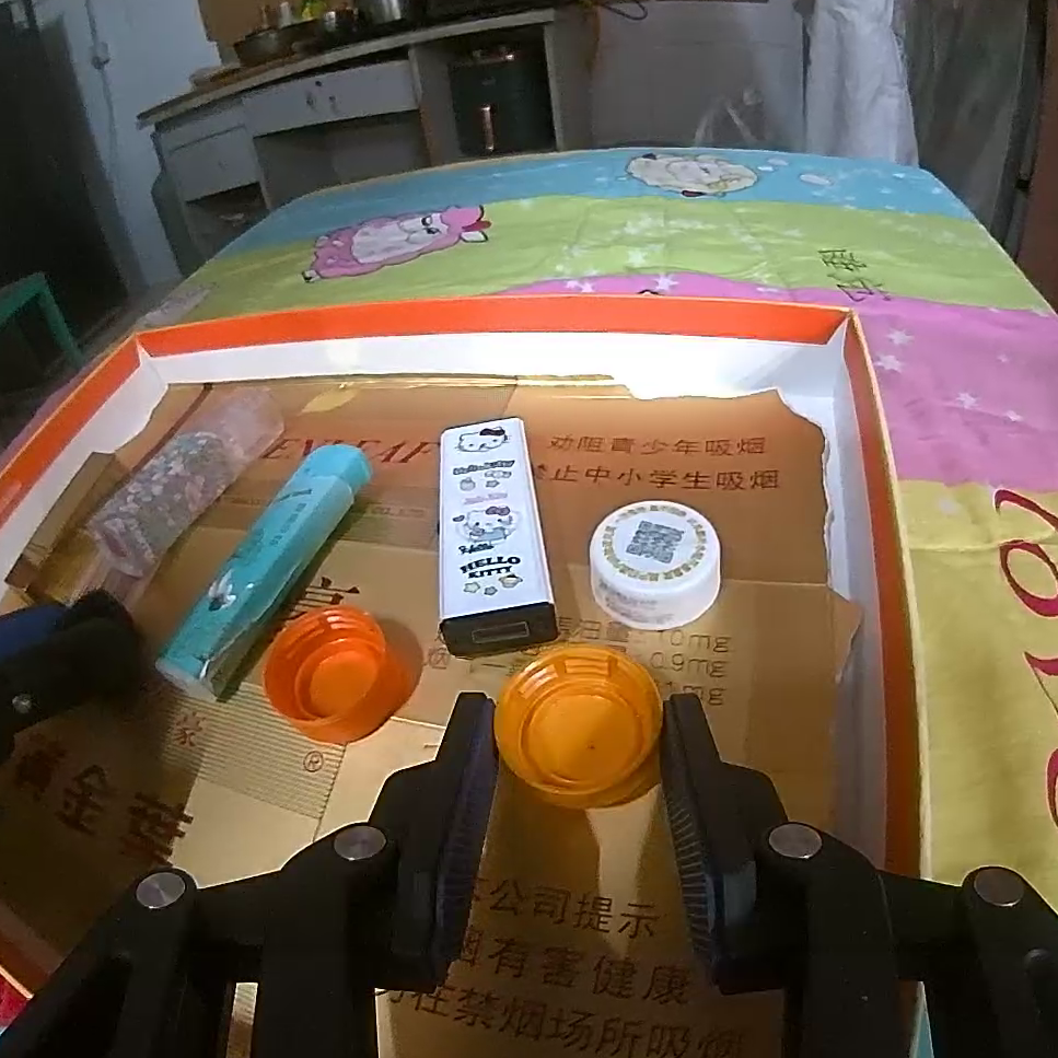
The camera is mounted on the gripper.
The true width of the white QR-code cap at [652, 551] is 2.8 centimetres.
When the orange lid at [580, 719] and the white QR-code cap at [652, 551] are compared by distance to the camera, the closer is the orange lid.
